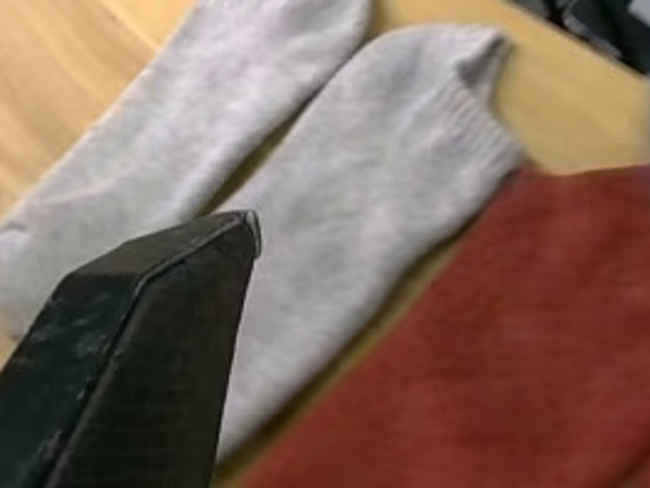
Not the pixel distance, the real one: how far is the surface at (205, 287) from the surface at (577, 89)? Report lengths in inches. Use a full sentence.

The estimated distance from the surface at (577, 89) to the surface at (205, 287) is 9.6 inches.

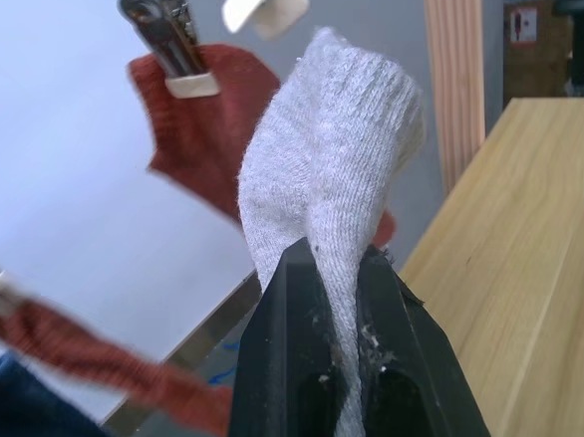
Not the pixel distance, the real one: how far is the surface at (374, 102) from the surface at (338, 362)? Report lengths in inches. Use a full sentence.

The estimated distance from the surface at (338, 362) to the surface at (374, 102) is 2.0 inches.

